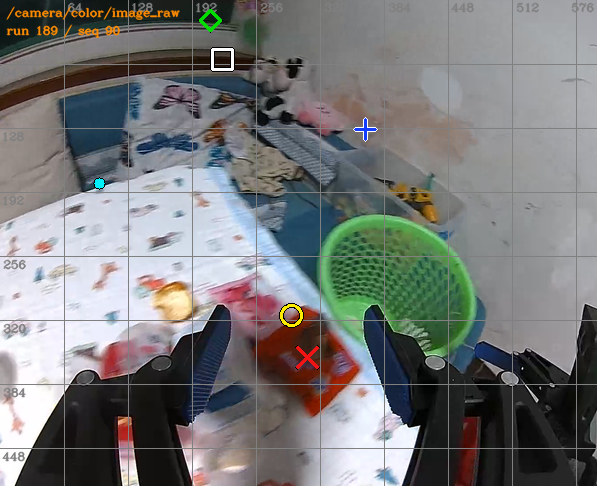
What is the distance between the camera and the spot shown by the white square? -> Maybe 1267 mm.
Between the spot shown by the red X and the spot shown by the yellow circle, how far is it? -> Just about 68 mm.
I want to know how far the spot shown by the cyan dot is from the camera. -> The spot shown by the cyan dot sits about 907 mm away.
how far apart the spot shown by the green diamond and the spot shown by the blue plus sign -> Roughly 1475 mm.
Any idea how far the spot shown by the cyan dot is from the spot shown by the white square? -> About 967 mm, straight-line.
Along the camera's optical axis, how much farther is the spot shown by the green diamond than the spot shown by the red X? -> I'd say 1157 mm.
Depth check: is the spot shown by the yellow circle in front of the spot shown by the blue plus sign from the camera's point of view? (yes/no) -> yes
